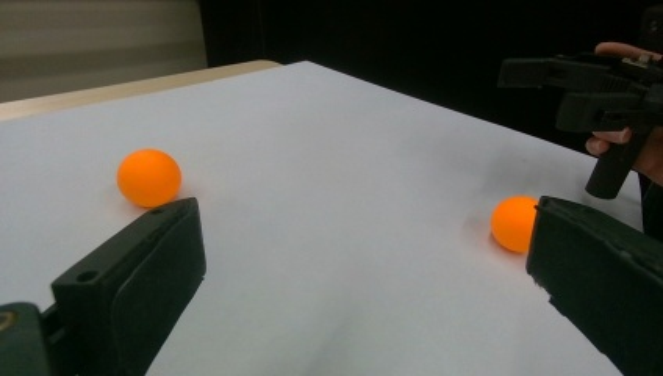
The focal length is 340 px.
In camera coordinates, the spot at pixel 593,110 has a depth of 203 mm.
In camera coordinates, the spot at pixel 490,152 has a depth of 382 mm.
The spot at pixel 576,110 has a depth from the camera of 206 mm.
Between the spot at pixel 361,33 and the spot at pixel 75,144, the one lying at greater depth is the spot at pixel 361,33.
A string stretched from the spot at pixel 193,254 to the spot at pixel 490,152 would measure 372 mm.
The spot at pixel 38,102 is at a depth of 396 mm.
